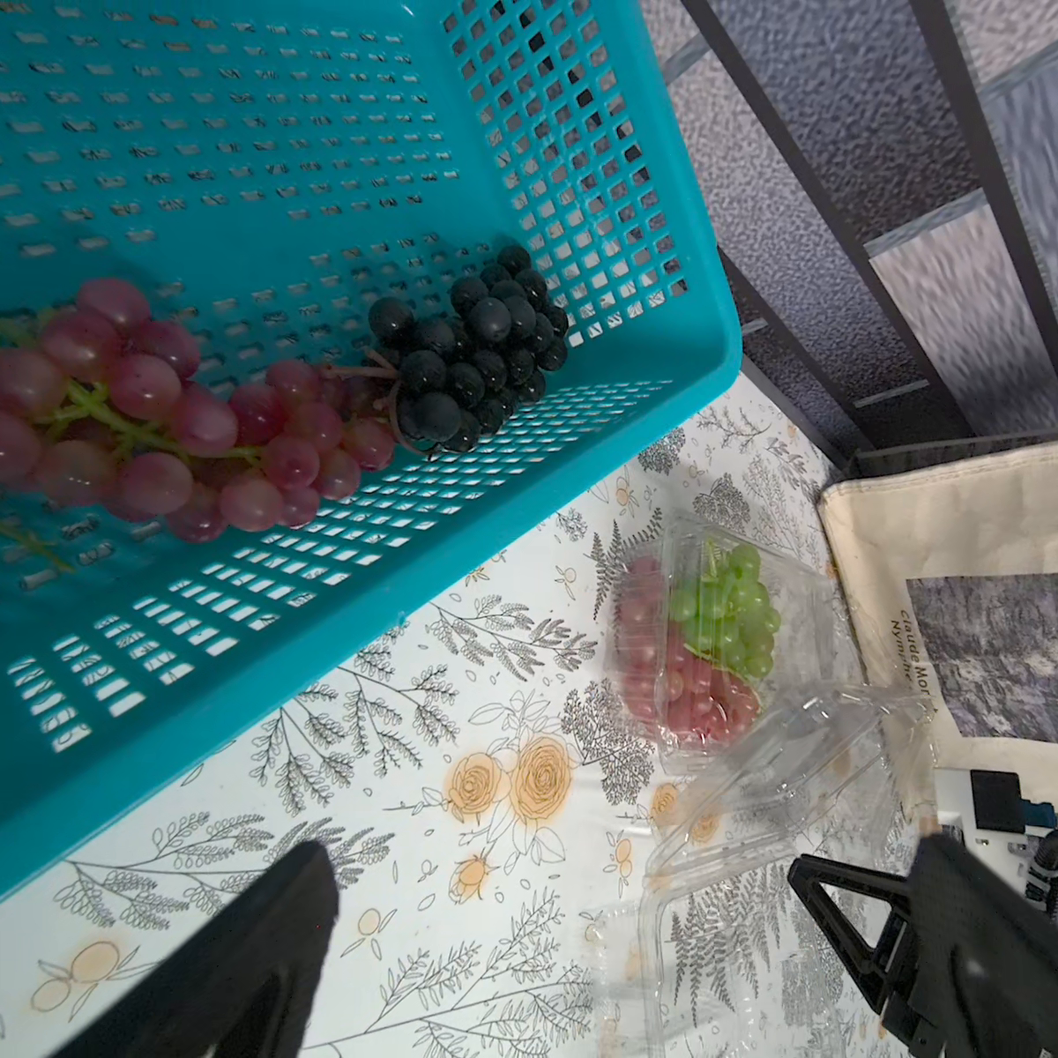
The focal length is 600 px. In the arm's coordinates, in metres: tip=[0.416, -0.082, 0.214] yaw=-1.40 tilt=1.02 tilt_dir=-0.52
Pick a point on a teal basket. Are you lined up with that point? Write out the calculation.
Teal basket: pixel (286, 160)
Spot straight below the gripper: (247, 761)
Offset right in the image: about -0.020 m (as if seen from straight overhead; perspective puts the point's pixel right of the landing spot)
Offset up in the image: about 0.232 m
Image right, in the arm's axes = (cos(yaw), sin(yaw)) = (cos(-1.40), sin(-1.40)) = (0.170, -0.985)
Image up, in the arm's axes = (-sin(yaw), cos(yaw)) = (0.985, 0.170)
Move = offset right * image right + offset up * image up = -0.020 * (0.170, -0.985) + 0.232 * (0.985, 0.170) = (0.225, 0.059) m
Target = tip + move = (0.416, -0.082) + (0.225, 0.059) = (0.641, -0.023) m
Length of the move = sqrt(0.225^2 + 0.059^2) = 0.233 m
Lined up (within 0.02 m)? 0.233 >= 0.02, so no
